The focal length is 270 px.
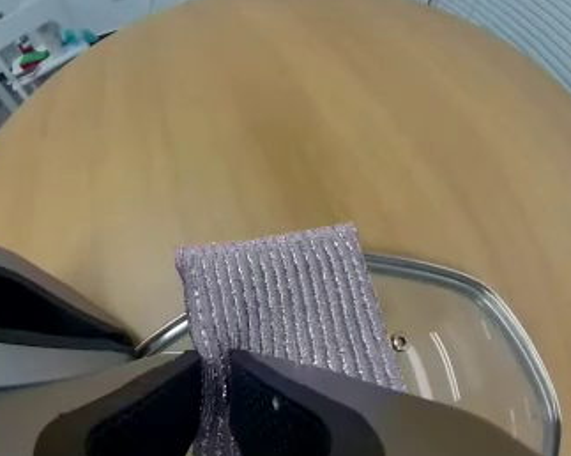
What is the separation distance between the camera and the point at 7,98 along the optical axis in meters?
1.021

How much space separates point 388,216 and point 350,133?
8.0cm

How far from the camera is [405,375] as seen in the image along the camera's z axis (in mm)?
144

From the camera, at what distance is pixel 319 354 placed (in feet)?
0.389

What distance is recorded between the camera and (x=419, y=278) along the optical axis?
0.170 metres

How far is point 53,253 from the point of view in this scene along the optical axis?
14.5cm

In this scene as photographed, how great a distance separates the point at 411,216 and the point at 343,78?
16.2 cm

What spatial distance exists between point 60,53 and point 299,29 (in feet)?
3.955

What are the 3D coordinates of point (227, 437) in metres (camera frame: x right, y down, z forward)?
(-0.021, 0.096, 0.101)

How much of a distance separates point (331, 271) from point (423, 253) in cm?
8.8

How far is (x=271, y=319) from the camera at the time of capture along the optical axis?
0.401 ft

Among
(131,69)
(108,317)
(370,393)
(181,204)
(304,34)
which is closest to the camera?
(370,393)

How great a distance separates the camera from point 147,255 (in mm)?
155

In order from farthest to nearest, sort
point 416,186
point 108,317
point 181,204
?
point 416,186 > point 181,204 > point 108,317

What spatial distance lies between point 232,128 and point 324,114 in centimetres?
8.3

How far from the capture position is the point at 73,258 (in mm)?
146

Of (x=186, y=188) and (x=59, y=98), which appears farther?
(x=59, y=98)

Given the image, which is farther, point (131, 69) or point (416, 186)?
point (131, 69)

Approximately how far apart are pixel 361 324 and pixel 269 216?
0.089m

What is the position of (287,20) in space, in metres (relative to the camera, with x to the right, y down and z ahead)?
(0.017, -0.287, 0.321)

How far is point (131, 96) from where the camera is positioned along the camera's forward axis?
224 millimetres

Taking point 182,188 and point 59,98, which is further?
point 59,98

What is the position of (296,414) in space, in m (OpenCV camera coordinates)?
(0.005, 0.052, 0.068)
